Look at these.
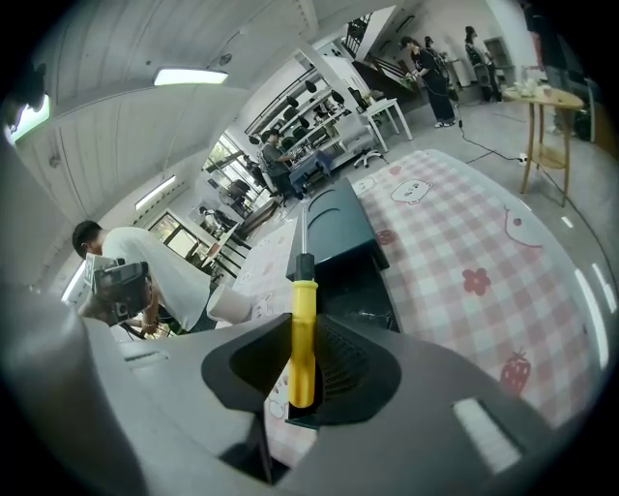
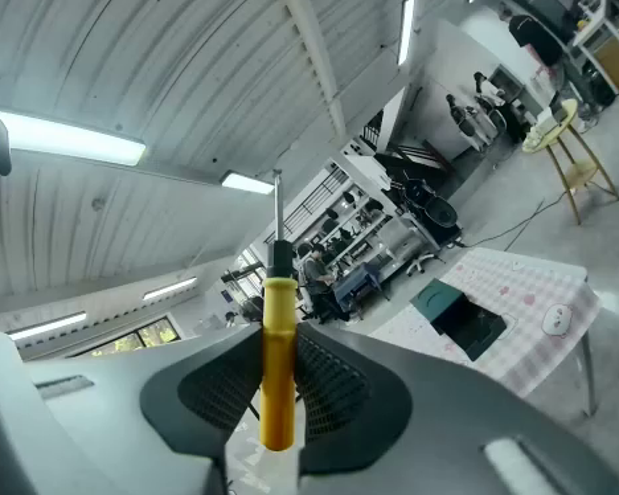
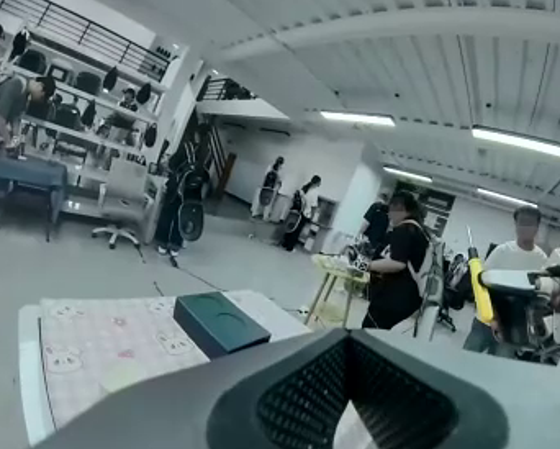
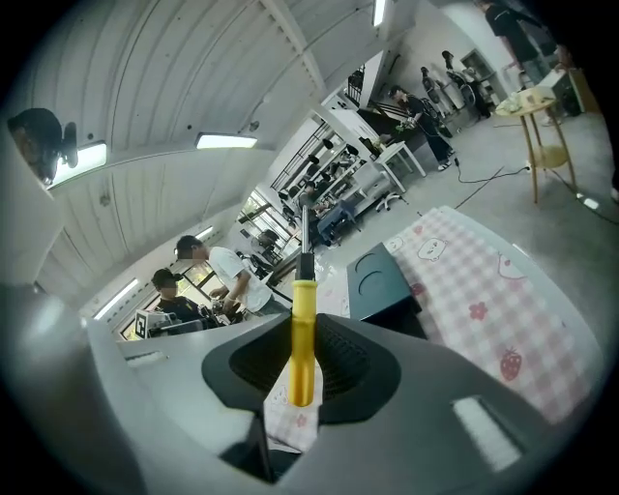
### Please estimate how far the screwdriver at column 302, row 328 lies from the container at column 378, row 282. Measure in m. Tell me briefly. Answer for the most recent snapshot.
Close to 0.30 metres.

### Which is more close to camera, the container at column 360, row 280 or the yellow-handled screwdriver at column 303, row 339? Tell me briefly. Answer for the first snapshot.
The yellow-handled screwdriver, it seems.

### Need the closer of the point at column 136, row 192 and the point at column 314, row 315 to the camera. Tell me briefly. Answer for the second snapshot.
The point at column 136, row 192 is the nearer one.

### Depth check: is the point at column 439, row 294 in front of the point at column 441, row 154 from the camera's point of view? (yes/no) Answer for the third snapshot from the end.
yes

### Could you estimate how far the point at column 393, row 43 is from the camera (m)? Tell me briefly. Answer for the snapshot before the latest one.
Close to 1.79 metres.

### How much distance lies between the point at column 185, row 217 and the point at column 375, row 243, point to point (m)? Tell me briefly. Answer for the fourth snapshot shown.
They're about 3.72 metres apart.

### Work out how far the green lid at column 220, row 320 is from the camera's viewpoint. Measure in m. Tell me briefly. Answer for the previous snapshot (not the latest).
Approximately 0.64 metres.

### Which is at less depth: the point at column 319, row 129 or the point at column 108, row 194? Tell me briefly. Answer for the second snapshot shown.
I'd say the point at column 108, row 194.

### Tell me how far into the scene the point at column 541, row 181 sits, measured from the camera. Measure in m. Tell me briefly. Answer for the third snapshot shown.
The camera is 2.61 metres from the point at column 541, row 181.

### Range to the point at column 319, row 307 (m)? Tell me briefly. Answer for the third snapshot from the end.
Roughly 4.09 metres from the viewpoint.

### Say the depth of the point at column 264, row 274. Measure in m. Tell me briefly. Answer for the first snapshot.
Somewhere near 0.44 metres.

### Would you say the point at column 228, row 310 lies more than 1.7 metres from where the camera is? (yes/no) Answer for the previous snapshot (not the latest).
no

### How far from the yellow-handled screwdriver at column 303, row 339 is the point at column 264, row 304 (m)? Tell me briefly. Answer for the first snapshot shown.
About 0.27 metres, straight-line.

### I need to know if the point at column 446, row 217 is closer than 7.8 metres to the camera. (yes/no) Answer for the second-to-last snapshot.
yes

